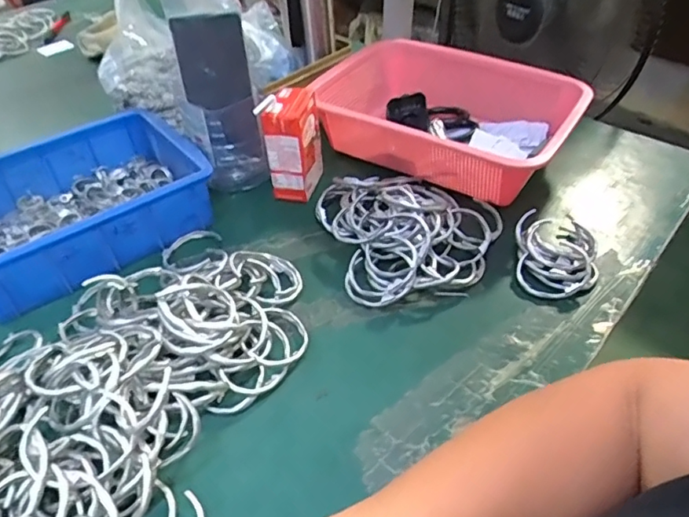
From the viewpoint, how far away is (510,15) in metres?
0.805

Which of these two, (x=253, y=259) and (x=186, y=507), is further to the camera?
(x=253, y=259)

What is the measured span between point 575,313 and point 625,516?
267 mm

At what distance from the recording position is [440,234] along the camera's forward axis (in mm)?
524

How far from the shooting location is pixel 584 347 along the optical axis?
45.8 cm

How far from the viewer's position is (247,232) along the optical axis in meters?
0.582

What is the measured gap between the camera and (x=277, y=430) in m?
0.405

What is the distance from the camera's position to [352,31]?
2.086 metres

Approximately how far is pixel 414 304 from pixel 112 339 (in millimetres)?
256

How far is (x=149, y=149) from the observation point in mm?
653

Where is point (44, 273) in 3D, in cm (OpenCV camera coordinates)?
(-27.2, 1.3, 49.8)

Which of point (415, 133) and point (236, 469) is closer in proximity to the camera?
point (236, 469)

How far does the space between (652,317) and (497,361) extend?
1237 millimetres

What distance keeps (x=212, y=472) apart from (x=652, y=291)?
57.12 inches

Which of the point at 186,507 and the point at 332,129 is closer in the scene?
the point at 186,507

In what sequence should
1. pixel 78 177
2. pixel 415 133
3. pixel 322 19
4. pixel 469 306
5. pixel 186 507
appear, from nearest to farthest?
pixel 186 507 < pixel 469 306 < pixel 415 133 < pixel 78 177 < pixel 322 19

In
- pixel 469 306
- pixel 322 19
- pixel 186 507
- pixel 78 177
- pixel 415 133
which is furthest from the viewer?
pixel 322 19

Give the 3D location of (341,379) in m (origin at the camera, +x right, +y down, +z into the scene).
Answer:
(-0.002, 0.099, 0.436)

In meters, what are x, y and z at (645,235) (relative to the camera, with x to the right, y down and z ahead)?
(0.317, -0.024, 0.554)

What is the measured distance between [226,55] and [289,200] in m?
0.168

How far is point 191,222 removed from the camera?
1.865 feet

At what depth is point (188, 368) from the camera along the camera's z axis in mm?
403

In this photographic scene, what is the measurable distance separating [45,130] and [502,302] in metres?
0.862
